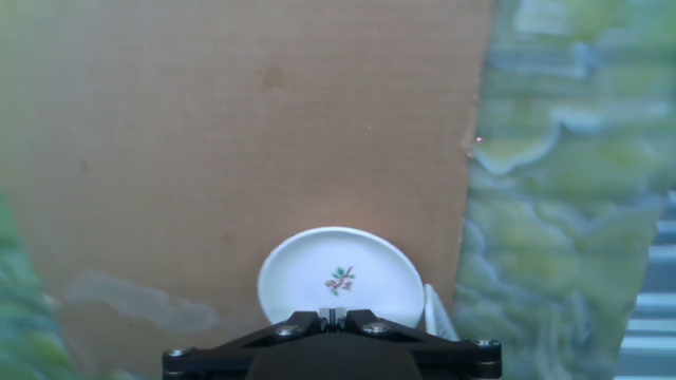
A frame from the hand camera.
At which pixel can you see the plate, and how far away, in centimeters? (338,277), 30.1 cm
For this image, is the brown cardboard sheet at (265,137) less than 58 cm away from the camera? yes
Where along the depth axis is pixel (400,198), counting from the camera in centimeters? The camera is 27.6 cm from pixel (400,198).
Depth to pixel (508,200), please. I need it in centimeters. Depth: 27.5 cm.
